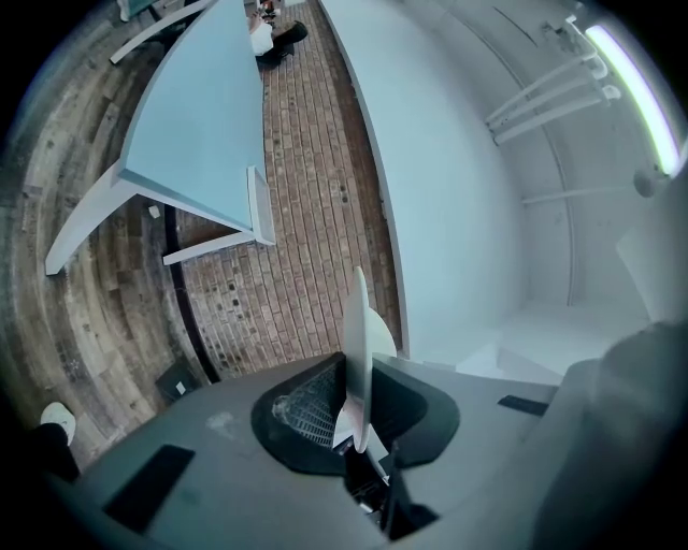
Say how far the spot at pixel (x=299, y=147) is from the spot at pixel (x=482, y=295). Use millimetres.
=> 1696 mm
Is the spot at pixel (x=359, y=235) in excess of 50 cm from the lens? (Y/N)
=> Y
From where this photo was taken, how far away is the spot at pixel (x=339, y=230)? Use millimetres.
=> 961 mm
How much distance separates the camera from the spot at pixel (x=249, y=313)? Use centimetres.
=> 89.7 cm
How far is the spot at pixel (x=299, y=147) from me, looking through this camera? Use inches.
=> 33.7 in
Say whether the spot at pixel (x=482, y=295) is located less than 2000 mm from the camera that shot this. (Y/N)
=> Y
